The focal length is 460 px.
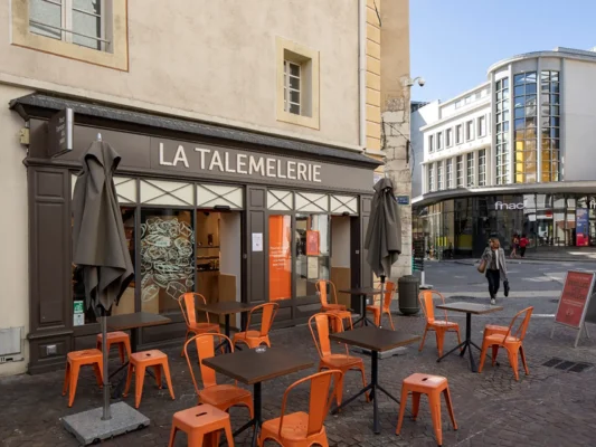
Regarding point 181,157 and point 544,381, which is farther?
point 181,157

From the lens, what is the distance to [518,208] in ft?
104

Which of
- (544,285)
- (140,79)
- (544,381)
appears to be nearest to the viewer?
(544,381)

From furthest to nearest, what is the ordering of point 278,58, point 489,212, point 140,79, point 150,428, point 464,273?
point 489,212, point 464,273, point 278,58, point 140,79, point 150,428

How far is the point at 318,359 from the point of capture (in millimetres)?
7082

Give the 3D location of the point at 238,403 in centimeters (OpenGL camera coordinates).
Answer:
(-55, -166, -423)

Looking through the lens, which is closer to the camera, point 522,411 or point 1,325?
point 522,411

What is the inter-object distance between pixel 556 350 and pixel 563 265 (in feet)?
66.6

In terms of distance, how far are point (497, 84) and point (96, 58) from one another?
32.9 m

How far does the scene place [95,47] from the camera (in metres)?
7.40

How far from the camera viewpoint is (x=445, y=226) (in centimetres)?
3530

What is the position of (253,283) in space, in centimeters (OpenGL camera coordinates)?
(-87, -116, -895)

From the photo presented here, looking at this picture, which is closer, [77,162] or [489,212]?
[77,162]

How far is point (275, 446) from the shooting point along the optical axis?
4312mm

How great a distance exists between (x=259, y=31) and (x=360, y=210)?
4.62m

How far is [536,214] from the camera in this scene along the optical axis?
31396 millimetres

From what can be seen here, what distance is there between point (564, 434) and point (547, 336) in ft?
15.1

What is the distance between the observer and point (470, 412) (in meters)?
5.10

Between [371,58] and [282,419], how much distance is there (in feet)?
34.6

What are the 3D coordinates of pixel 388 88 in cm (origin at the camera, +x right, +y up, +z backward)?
(288, 429, -1464)

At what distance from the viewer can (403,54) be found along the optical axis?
1455 cm

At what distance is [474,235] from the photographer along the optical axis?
32923 millimetres

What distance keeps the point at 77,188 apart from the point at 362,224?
301 inches
